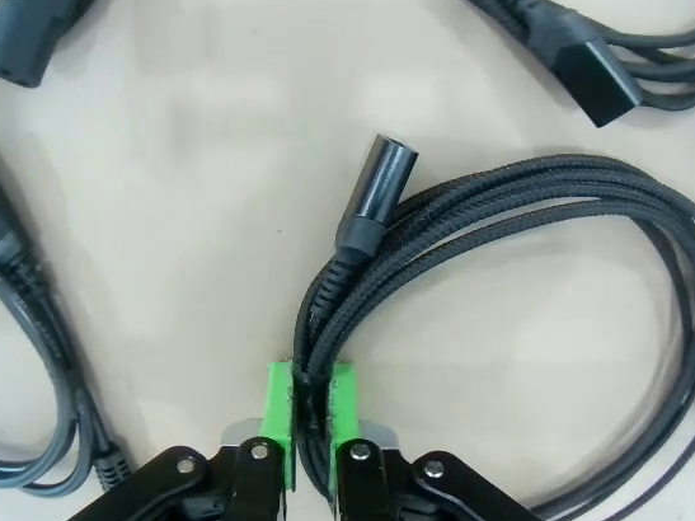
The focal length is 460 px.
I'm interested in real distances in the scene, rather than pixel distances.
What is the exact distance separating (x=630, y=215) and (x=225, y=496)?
5.54 inches

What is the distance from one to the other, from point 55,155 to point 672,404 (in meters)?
0.254

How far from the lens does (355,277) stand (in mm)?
130

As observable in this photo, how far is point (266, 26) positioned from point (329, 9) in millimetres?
19

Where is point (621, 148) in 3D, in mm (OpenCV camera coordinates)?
(89, -37, 129)

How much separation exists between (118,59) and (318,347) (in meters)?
0.108

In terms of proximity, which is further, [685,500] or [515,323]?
[685,500]

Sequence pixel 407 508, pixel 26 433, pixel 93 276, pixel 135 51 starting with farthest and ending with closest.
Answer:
1. pixel 26 433
2. pixel 93 276
3. pixel 135 51
4. pixel 407 508

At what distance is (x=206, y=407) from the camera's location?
0.518 ft

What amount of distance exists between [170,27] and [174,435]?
0.472 ft

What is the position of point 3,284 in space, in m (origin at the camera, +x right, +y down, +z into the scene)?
(-0.112, 0.007, 0.121)

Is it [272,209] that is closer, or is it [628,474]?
[272,209]

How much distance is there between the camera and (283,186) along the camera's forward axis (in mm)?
134

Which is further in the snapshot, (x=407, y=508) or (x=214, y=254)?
(x=214, y=254)

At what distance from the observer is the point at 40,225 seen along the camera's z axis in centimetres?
13.7

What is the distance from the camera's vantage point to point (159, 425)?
161 millimetres

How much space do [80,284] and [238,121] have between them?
8.0 centimetres

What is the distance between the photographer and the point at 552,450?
0.166 metres

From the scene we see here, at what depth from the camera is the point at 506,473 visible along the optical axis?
0.169 m

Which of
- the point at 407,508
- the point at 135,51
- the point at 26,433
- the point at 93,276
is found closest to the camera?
the point at 407,508

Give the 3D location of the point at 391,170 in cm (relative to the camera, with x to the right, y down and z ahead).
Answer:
(1.2, -2.4, 12.0)

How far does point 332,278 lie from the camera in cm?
12.9

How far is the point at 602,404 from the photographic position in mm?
160
